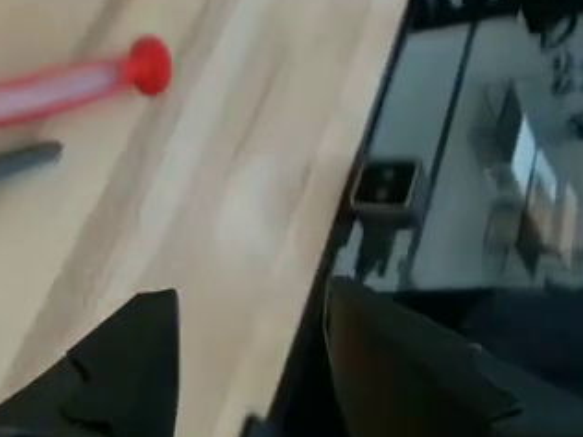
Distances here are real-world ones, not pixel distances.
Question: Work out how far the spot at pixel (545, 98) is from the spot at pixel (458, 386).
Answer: 405.7 cm

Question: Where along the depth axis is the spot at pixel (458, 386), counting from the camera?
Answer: 7.0 cm

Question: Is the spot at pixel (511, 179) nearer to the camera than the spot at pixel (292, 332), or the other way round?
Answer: The spot at pixel (292, 332)

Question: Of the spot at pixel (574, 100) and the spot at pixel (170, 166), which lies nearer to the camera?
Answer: The spot at pixel (170, 166)

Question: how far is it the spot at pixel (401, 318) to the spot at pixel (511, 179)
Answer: 348.0 cm

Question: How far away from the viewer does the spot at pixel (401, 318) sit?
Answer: 9.1 cm

